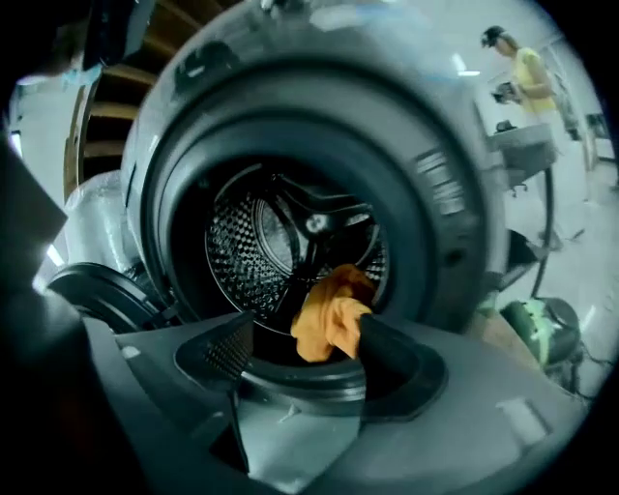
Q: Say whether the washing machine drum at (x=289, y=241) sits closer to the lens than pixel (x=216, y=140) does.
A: No.
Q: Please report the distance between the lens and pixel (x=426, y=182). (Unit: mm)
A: 80mm.
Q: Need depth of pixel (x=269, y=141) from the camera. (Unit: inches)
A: 3.7in.
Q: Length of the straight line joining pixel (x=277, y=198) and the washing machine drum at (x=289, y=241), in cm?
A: 18.0cm.
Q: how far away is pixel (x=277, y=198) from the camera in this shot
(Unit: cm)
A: 56.5cm.
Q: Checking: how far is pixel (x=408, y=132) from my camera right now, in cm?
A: 7.0cm.
